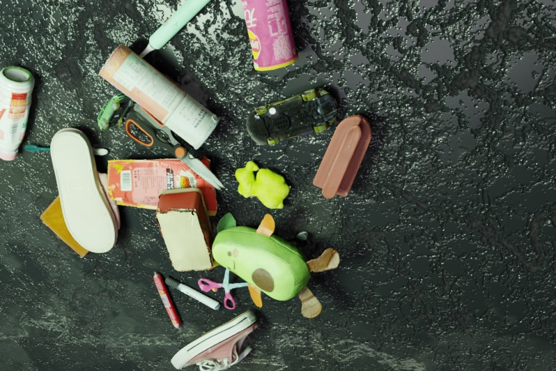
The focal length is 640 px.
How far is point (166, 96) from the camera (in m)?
1.079
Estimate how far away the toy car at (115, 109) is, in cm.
119.4
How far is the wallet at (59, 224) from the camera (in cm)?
138.9
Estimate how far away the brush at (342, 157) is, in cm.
106.1
